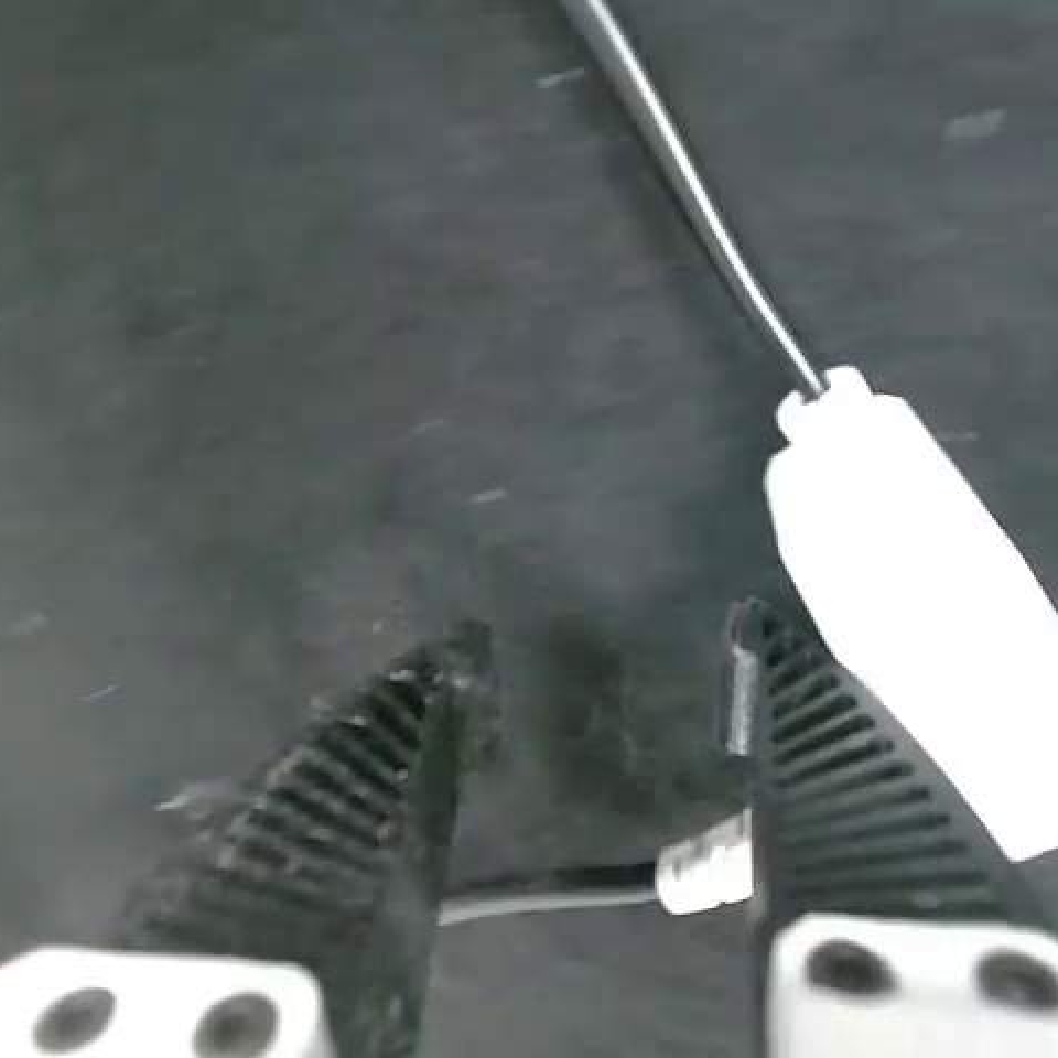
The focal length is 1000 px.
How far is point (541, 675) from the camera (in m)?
0.150
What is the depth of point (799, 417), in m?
0.121
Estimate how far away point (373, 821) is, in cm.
9.6
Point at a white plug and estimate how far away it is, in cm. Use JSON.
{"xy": [959, 638], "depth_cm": 11.4}
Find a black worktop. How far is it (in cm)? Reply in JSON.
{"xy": [168, 289], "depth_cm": 12.9}
